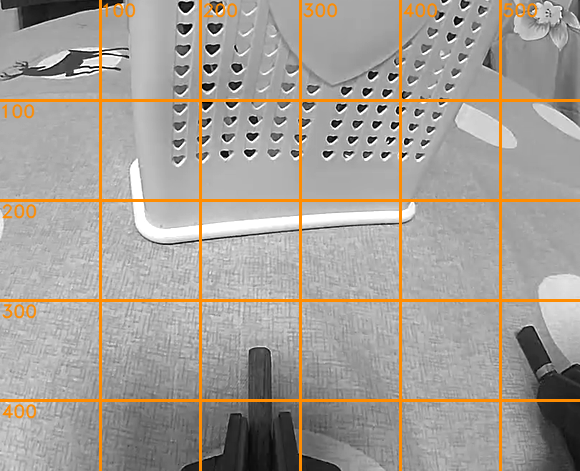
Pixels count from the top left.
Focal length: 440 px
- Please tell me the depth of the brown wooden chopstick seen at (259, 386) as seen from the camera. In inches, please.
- About 5.1 inches
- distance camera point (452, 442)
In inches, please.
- About 5.1 inches
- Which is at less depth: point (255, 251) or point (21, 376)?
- Point (21, 376)
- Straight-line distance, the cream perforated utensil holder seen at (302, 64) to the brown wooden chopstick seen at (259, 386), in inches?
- About 4.1 inches
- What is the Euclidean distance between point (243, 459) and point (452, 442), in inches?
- About 3.2 inches
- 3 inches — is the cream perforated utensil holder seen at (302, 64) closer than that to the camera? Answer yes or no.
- No
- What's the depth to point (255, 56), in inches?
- About 5.1 inches
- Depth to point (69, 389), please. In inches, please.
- About 4.7 inches
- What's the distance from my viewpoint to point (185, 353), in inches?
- About 5.4 inches
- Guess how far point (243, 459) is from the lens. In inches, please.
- About 3.4 inches
